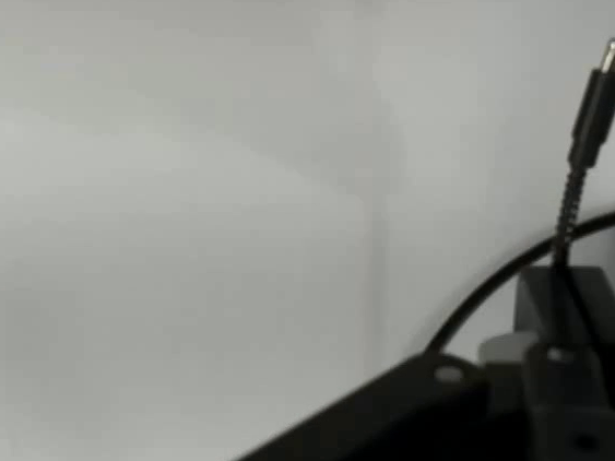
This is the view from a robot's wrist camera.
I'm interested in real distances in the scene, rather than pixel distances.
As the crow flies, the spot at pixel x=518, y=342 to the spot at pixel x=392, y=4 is 10.0 centimeters.
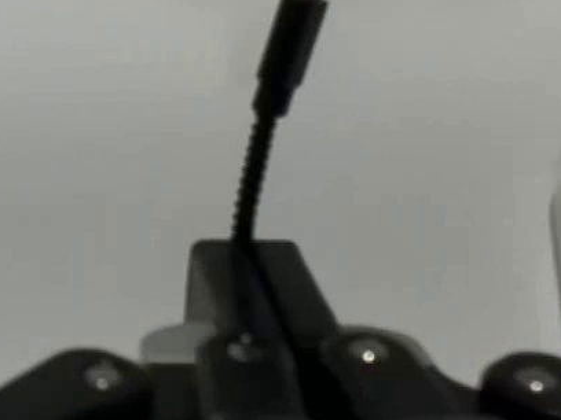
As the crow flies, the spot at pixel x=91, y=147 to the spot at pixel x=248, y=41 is 4.6 centimeters.
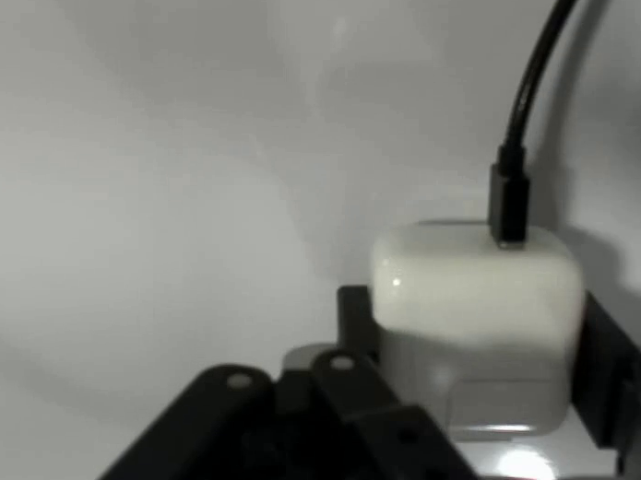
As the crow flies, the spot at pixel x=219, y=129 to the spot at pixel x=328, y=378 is 7.8 centimeters.
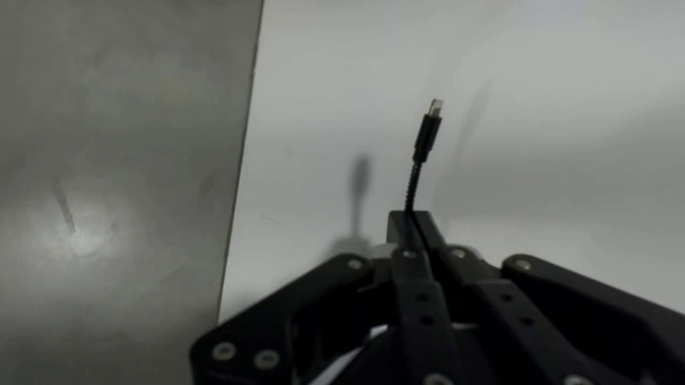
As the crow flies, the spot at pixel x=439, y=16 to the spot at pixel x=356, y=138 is 7.6 centimeters.
